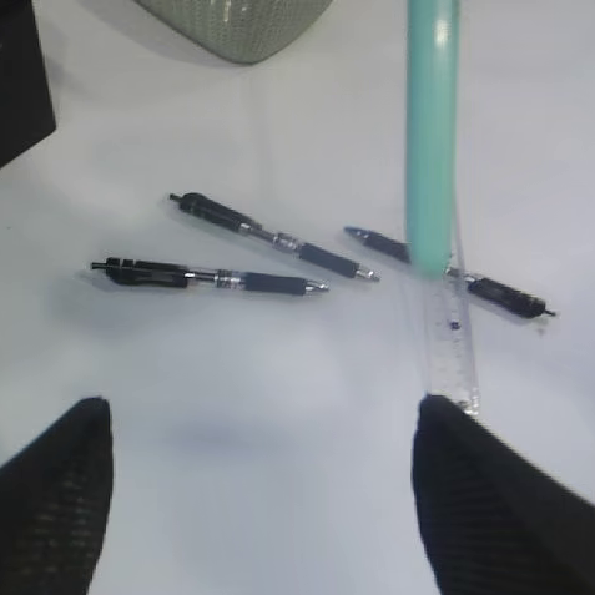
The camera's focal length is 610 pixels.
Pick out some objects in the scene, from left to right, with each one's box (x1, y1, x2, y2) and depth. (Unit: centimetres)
- black pen: [91, 257, 329, 296]; 36.5 cm
- gray woven basket: [137, 0, 332, 64]; 44.5 cm
- black pen: [170, 192, 379, 282]; 39.8 cm
- black pen: [344, 227, 556, 319]; 40.1 cm
- clear plastic ruler: [422, 223, 480, 417]; 38.4 cm

